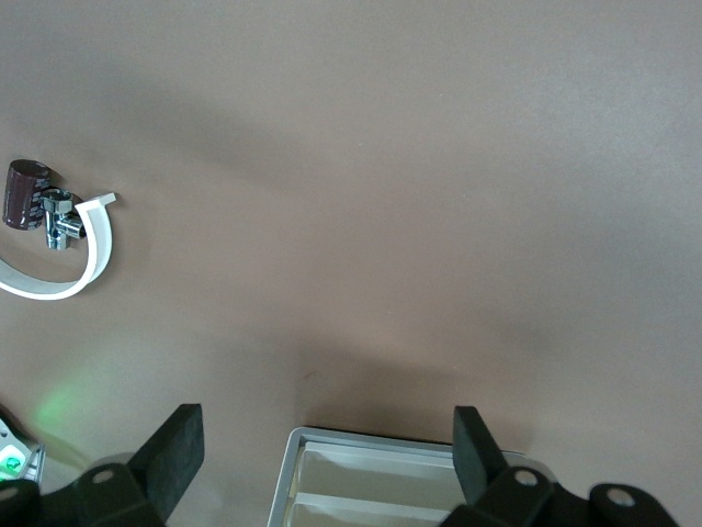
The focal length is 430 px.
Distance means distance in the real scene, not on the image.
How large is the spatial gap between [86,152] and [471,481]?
1.361 ft

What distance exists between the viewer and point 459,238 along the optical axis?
0.388 meters

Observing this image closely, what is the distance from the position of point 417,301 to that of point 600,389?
22.4cm

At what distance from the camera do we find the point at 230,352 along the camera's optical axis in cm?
47.3

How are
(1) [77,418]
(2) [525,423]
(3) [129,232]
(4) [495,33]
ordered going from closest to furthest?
(4) [495,33] < (3) [129,232] < (2) [525,423] < (1) [77,418]

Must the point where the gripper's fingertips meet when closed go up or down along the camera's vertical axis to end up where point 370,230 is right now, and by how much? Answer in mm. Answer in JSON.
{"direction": "up", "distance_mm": 97}

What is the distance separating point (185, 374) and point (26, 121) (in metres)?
0.297

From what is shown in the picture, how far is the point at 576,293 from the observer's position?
0.402 metres

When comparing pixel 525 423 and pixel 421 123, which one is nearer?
pixel 421 123

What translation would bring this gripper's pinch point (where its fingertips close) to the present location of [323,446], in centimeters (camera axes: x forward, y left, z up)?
(32.7, 2.6, -14.4)

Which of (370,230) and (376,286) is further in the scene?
(376,286)

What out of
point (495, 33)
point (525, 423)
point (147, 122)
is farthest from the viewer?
point (525, 423)

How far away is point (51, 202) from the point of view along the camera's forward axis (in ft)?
1.276

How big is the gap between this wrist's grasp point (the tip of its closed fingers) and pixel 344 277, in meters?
0.258

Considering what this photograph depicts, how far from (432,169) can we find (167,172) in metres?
0.238

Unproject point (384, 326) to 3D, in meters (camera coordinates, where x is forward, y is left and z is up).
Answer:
(0.438, -0.031, -0.060)

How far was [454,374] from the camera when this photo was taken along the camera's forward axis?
1.503 ft

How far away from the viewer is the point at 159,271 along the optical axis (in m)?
0.433

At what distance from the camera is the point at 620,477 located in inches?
19.92

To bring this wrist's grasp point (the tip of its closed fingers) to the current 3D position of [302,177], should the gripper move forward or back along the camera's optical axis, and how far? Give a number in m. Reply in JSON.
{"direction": "forward", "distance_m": 0.211}

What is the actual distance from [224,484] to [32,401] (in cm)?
26.9

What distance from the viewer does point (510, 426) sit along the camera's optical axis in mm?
484

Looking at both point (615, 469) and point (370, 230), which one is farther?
point (615, 469)

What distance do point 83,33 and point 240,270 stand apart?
234 mm

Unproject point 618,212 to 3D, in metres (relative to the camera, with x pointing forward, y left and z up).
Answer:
(0.364, -0.227, 0.048)

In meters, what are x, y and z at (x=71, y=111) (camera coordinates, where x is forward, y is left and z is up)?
(0.367, 0.247, 0.137)

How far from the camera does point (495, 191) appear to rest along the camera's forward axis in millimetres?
366
